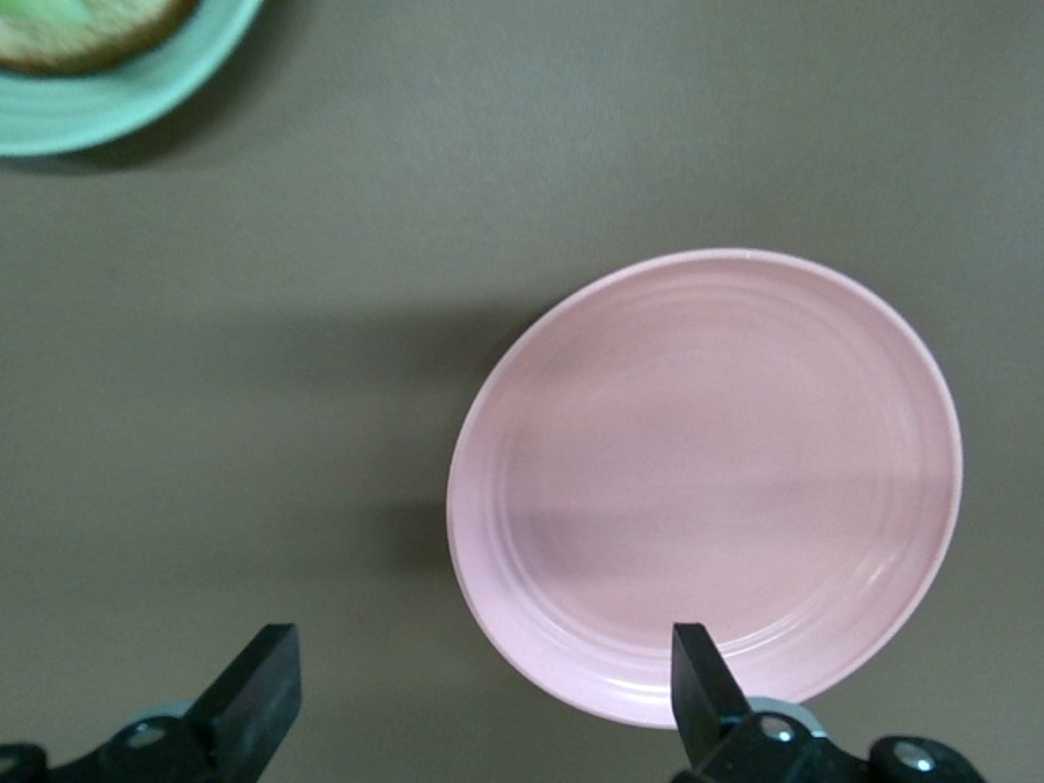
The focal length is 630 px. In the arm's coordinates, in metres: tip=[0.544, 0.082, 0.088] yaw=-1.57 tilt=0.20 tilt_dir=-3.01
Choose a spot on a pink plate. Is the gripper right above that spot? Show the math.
Pink plate: at (715, 444)
Where the gripper would land: (494, 487)
Error right in the image ≈ 0.091 m
Error up in the image ≈ 0.012 m
Image right, in the arm's axes = (cos(yaw), sin(yaw)) = (cos(-1.57), sin(-1.57)) = (0.001, -1.000)
Image up, in the arm's axes = (-sin(yaw), cos(yaw)) = (1.000, 0.001)
Move = error right * image right + error up * image up = 0.091 * (0.001, -1.000) + 0.012 * (1.000, 0.001) = (0.012, -0.091) m
New position = tip + move = (0.544, 0.082) + (0.012, -0.091) = (0.556, -0.009) m
Distance to move = sqrt(0.012^2 + (-0.091)^2) = 0.092 m
Lined up (within 0.02 m)? 0.092 >= 0.02, so no
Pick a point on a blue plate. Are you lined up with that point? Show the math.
Blue plate: at (53, 115)
Where the gripper would land: (494, 487)
Error right in the image ≈ -0.141 m
Error up in the image ≈ 0.140 m
Image right, in the arm's axes = (cos(yaw), sin(yaw)) = (cos(-1.57), sin(-1.57)) = (0.001, -1.000)
Image up, in the arm's axes = (-sin(yaw), cos(yaw)) = (1.000, 0.001)
Move = error right * image right + error up * image up = -0.141 * (0.001, -1.000) + 0.140 * (1.000, 0.001) = (0.140, 0.141) m
New position = tip + move = (0.544, 0.082) + (0.140, 0.141) = (0.684, 0.223) m
Distance to move = sqrt(0.140^2 + 0.141^2) = 0.199 m
Lined up (within 0.02 m)? 0.199 >= 0.02, so no
